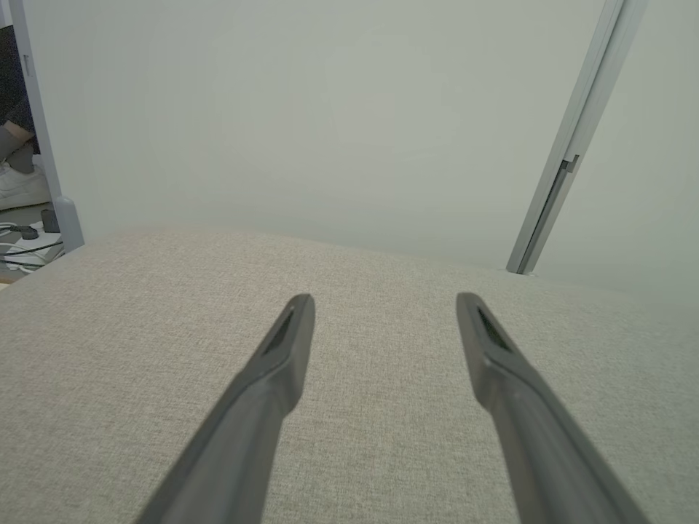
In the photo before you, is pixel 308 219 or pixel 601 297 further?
pixel 308 219

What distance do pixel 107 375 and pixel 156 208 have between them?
1.874 feet

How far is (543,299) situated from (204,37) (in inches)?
25.12

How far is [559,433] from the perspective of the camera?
0.06 metres

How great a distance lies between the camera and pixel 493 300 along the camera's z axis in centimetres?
37.3

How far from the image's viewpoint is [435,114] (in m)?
0.61

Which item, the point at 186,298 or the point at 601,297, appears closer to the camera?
the point at 186,298

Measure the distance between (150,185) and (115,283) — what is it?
0.44 m

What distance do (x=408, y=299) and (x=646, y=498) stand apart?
0.23m

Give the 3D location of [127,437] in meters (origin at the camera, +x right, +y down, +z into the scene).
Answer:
(-0.123, 0.097, 0.213)

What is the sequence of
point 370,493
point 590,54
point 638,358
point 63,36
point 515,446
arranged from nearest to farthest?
point 515,446 < point 370,493 < point 638,358 < point 590,54 < point 63,36

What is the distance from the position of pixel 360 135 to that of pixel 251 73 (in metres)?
0.20

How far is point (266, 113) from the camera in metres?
0.64

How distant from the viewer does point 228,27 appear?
577 millimetres

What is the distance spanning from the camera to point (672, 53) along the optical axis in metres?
0.52

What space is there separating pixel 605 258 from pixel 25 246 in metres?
1.55

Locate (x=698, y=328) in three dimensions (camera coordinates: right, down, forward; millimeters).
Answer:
(422, 82, 382)

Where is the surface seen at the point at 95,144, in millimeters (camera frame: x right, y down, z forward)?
(-462, -215, 693)

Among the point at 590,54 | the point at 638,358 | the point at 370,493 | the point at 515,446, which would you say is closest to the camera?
the point at 515,446

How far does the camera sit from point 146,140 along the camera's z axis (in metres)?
0.68

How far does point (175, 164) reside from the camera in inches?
27.50

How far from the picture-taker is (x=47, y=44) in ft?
2.01

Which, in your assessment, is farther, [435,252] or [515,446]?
[435,252]
